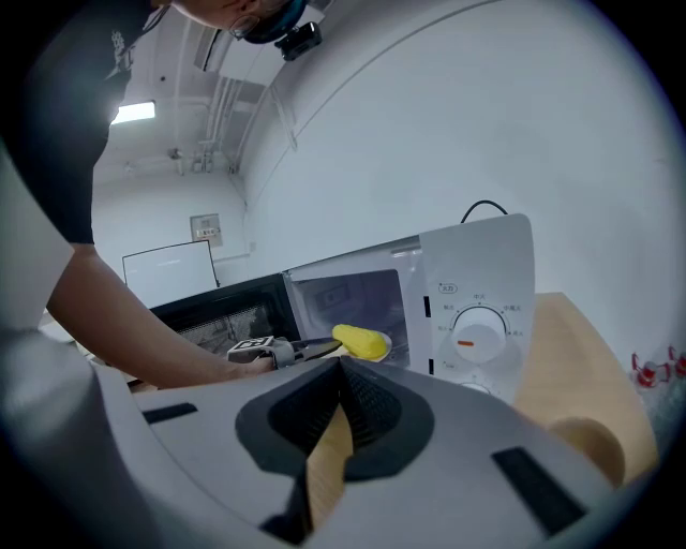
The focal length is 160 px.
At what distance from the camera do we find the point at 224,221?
2010mm

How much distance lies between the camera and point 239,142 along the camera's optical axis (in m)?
1.631

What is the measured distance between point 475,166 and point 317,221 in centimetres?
91.3

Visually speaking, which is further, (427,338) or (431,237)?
(427,338)

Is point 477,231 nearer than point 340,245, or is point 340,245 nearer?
point 477,231

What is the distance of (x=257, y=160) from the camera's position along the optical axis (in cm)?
159.2

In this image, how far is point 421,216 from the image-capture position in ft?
1.983

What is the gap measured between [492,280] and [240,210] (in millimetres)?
2853

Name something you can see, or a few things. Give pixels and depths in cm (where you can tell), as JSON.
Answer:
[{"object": "white plate", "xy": [387, 344]}, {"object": "control dial", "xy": [478, 332], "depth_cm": 8.3}]

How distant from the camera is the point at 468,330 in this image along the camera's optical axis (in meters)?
0.088

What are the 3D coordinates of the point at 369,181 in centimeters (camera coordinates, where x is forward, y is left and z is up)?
(73.1, -13.2, 46.4)

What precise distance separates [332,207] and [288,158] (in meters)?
0.732

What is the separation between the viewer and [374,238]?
0.791 metres

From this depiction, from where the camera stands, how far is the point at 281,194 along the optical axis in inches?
52.77

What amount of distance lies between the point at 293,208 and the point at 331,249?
1.816 feet

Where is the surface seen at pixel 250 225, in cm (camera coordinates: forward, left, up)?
(212.0, 134.5, 72.3)

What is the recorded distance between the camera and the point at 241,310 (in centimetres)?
30.6

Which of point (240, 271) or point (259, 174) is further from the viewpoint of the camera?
point (240, 271)
